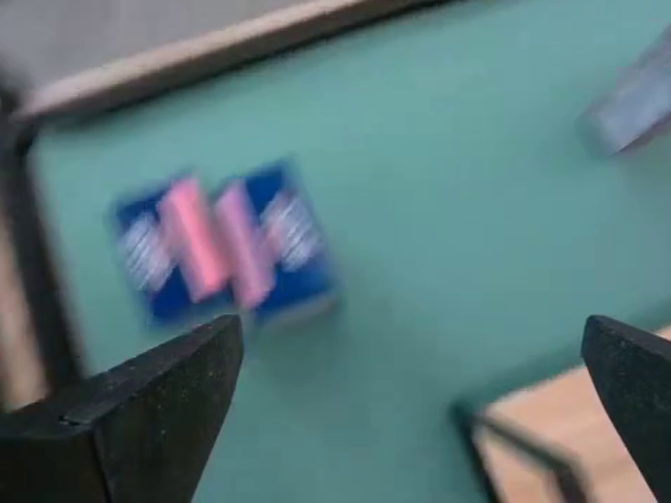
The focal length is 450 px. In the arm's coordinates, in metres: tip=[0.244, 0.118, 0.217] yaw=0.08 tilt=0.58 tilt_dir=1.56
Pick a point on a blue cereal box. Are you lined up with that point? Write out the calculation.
Blue cereal box: pixel (290, 243)
Going straight down, the gripper lands at: (369, 354)
Error right in the image ≈ -0.045 m
Error up in the image ≈ 0.050 m
Image right, in the arm's axes = (cos(yaw), sin(yaw)) = (cos(0.08), sin(0.08)) = (0.997, 0.080)
Image up, in the arm's axes = (-sin(yaw), cos(yaw)) = (-0.080, 0.997)
Move = error right × image right + error up × image up = -0.045 × (0.997, 0.080) + 0.050 × (-0.080, 0.997) = (-0.049, 0.046) m
Target = tip + move = (0.244, 0.118) + (-0.049, 0.046) = (0.195, 0.164) m
Distance to move = √((-0.049)² + 0.046²) = 0.067 m
Lined up (within 0.02 m)? 0.067 ≥ 0.02, so no
